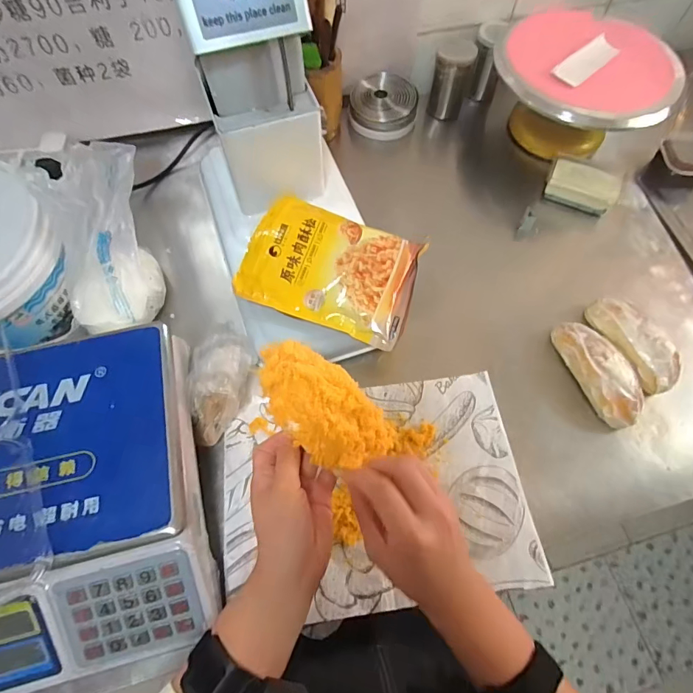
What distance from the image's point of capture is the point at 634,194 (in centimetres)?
76.0

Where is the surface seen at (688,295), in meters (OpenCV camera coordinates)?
(0.520, -0.078, 0.645)

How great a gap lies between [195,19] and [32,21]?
0.346 meters

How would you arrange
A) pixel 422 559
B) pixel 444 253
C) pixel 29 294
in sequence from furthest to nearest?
pixel 444 253 → pixel 29 294 → pixel 422 559

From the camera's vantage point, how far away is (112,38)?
0.627 m

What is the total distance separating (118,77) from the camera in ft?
2.192

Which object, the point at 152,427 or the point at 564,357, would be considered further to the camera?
the point at 564,357

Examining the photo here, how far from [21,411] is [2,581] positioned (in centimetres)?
15.6

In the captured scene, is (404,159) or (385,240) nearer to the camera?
(385,240)

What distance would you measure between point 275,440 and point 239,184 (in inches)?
14.63

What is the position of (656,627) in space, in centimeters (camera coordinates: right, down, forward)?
(81.5, 73.7, 111.6)

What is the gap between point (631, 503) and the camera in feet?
1.681

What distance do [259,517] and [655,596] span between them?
1.322m

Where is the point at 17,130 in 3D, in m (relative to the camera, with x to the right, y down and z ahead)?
(-0.537, -0.353, 0.693)

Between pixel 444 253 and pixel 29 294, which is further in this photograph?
pixel 444 253

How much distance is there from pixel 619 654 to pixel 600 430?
0.934 m

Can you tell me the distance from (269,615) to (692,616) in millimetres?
1376

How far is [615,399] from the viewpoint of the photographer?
52.7 cm

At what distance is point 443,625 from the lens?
1.026ft

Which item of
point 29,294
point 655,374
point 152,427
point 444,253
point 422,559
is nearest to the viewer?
point 422,559

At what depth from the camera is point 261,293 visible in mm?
552

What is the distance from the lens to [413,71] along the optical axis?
78.1 cm

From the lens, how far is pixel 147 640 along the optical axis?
0.406m
